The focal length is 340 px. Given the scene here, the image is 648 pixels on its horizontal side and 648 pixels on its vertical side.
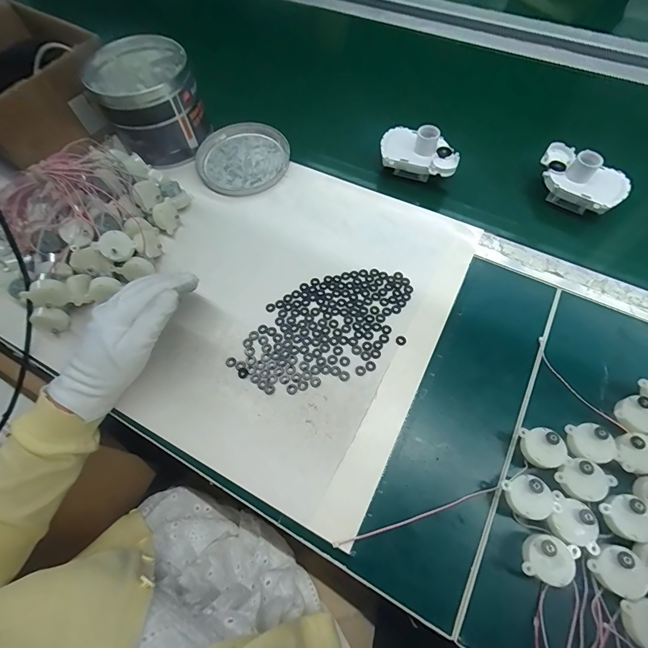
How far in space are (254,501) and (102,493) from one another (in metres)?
0.211

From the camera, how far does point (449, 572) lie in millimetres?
278

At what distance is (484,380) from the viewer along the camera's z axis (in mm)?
341

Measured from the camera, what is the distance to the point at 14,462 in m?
0.292

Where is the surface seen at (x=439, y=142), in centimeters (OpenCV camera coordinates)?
(15.0, -23.4, 43.9)

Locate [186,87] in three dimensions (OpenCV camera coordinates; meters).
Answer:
(-0.173, -0.297, 0.427)

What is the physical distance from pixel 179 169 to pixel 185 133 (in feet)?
0.166

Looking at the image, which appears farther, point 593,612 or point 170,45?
point 170,45

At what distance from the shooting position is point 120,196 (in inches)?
16.37

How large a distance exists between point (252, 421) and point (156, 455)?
23.3cm

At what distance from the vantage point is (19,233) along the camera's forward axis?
0.359 meters

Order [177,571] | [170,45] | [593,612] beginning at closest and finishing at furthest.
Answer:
[593,612]
[177,571]
[170,45]

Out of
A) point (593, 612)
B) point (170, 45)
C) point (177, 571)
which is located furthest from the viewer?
point (170, 45)

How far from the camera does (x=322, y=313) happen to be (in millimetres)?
378

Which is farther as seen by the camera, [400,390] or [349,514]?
[400,390]

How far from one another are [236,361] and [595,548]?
338 mm

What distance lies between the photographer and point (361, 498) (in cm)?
29.9

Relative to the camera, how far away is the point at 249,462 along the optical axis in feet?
1.027

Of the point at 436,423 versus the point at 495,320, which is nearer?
the point at 436,423

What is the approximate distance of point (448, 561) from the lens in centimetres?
28.2

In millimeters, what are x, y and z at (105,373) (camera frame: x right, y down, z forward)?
(-194, 44, 302)

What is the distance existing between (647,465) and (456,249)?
267 mm
